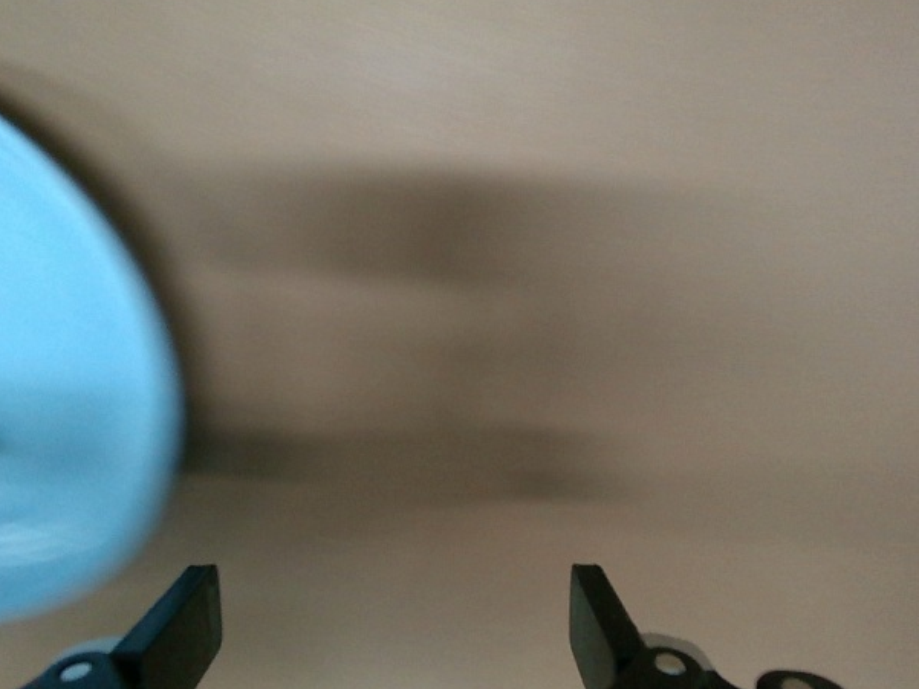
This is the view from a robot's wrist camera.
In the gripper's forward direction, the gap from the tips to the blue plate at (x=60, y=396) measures 42 mm.
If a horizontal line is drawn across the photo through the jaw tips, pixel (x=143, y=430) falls above it.
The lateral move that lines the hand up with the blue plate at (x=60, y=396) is 119 mm left.
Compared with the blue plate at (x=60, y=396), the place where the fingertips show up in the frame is lower.
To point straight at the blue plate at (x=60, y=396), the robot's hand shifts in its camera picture up.
